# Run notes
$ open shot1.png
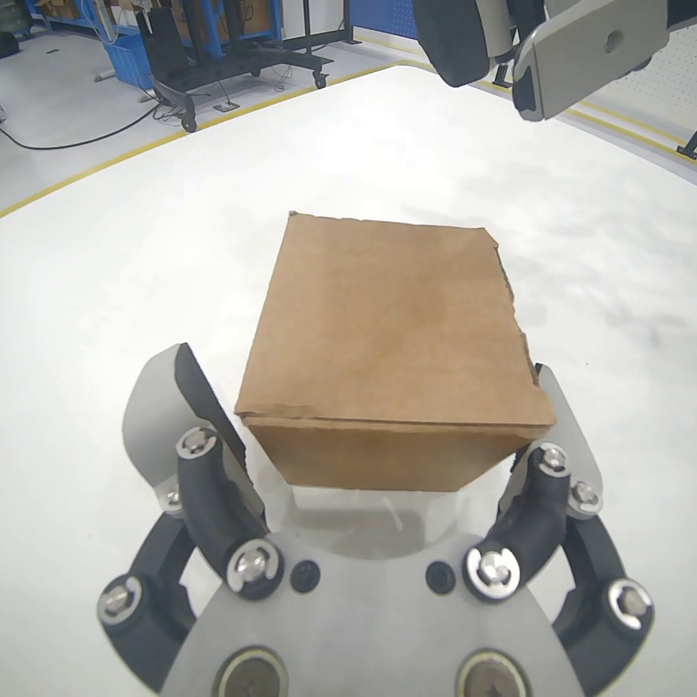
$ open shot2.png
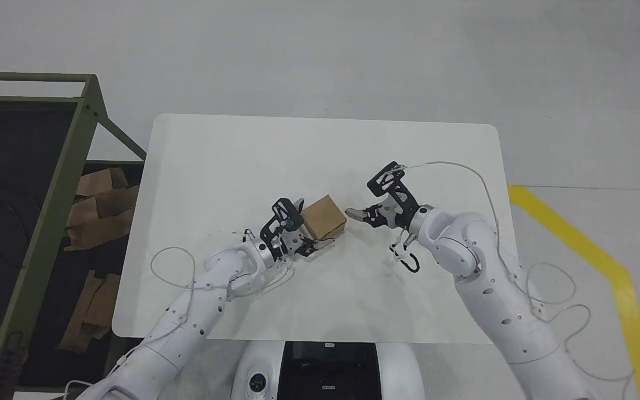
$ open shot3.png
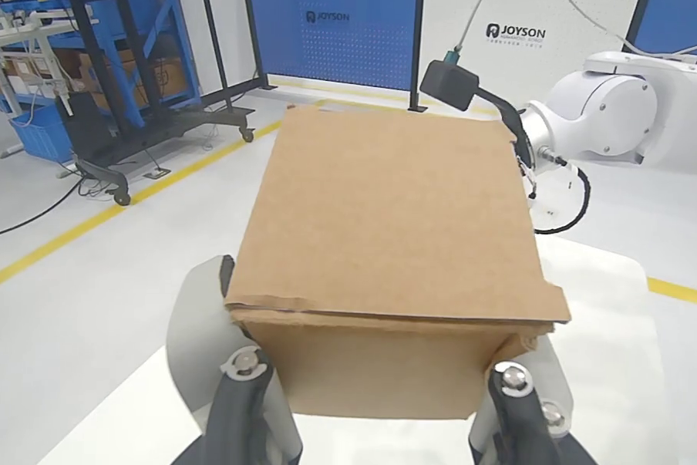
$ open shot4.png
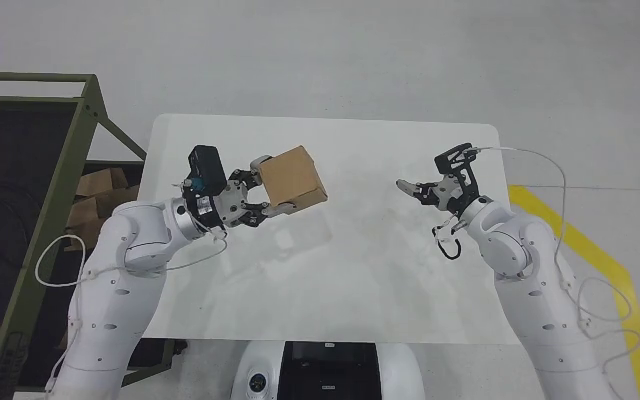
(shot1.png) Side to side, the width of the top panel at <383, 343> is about 7.9 cm.
